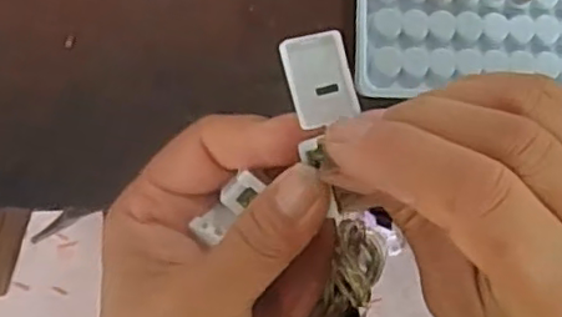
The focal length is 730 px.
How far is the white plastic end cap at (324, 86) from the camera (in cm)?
22.1
